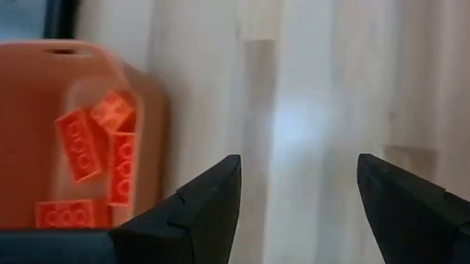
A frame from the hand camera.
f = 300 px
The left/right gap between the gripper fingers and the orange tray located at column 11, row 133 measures 24.6 centimetres left.
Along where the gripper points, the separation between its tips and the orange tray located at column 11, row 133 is 15.0 centimetres.
